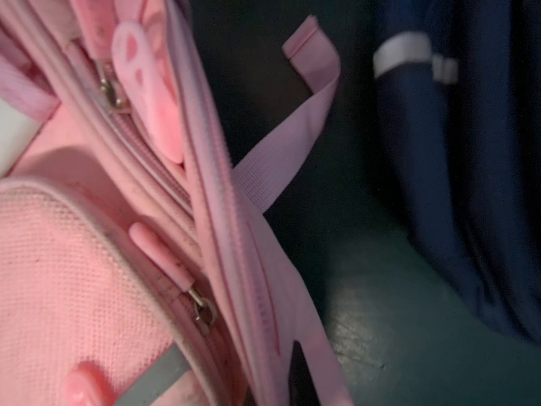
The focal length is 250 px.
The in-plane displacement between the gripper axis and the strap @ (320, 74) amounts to 3.2 cm right and 9.2 cm up.
